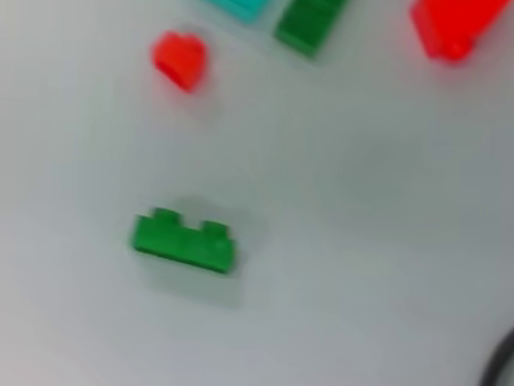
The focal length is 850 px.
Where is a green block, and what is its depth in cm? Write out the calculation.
Pixel: (161, 235)
Edges: (136, 226), (234, 252)
Size in pixels = √((234 − 136)² + (252 − 226)²) = 101 px
Actual size ≈ 3.1 cm
Depth = focal length × actual size ÷ size in pixels = 850 × 3.1 ÷ 101 = 26.1 cm
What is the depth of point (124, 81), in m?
0.287
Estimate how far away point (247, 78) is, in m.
0.289
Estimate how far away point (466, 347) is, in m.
0.269
